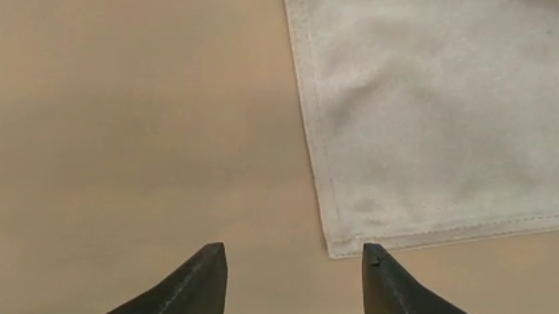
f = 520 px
Work out how far left or right the cloth at x=506, y=77 is from the claw. (Unit: millimetres)
=> 81mm right
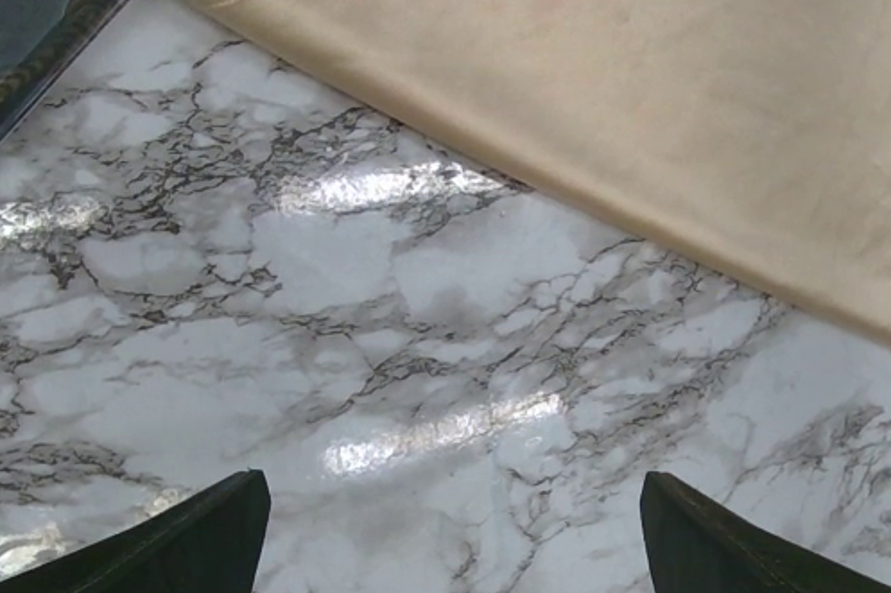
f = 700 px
Work out how far left or right the cloth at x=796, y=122 is from the claw. (Unit: millimetres)
=> 181mm right
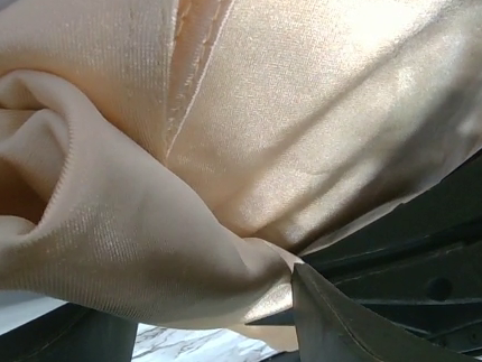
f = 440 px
Work out how far left or right the cloth at x=167, y=121 is from the claw. (Unit: millimetres)
=> 9mm left
